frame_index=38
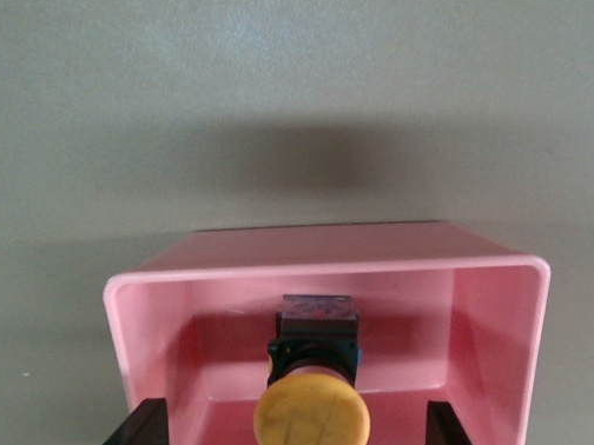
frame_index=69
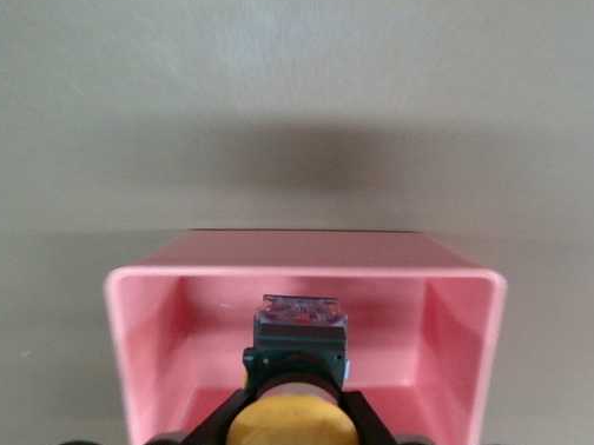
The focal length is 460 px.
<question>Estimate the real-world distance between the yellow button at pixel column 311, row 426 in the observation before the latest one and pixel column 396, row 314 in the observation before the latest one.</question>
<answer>Approx. 0.094 meters.</answer>
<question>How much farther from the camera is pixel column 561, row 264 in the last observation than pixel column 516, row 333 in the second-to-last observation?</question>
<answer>0.076 meters.</answer>
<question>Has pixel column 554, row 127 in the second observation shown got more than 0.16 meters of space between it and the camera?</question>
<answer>Yes.</answer>
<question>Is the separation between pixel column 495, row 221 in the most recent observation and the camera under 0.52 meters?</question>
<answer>Yes.</answer>
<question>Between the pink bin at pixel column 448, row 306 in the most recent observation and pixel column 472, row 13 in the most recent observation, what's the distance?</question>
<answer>Approx. 0.135 meters.</answer>
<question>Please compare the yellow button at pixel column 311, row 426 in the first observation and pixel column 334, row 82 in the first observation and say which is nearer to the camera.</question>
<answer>The yellow button at pixel column 311, row 426 in the first observation.</answer>
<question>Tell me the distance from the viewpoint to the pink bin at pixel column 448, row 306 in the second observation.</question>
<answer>Approx. 0.209 meters.</answer>
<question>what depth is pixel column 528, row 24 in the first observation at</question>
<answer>Approx. 0.190 meters.</answer>
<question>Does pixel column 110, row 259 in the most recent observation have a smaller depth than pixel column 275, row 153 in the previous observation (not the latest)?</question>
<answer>No.</answer>
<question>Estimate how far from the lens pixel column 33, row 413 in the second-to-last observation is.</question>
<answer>Approx. 0.239 meters.</answer>
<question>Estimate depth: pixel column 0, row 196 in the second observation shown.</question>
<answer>Approx. 0.228 meters.</answer>
